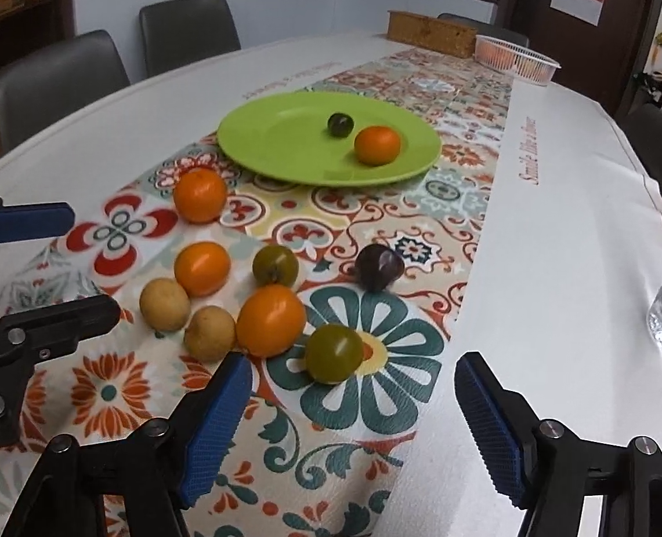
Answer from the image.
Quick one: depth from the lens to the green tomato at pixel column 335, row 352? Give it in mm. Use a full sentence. From where the picture was taken, the green tomato at pixel column 335, row 352 is about 157 millimeters away.
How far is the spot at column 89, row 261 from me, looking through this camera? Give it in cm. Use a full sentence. From the lens, the spot at column 89, row 261 is about 21.4 centimeters away.
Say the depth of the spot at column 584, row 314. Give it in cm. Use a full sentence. Looking through the camera, the spot at column 584, row 314 is about 20.9 centimeters away.
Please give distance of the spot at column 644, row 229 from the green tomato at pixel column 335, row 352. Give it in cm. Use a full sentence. From the spot at column 644, row 229 to the green tomato at pixel column 335, row 352 it is 40.6 centimeters.
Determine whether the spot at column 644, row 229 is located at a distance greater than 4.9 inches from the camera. Yes
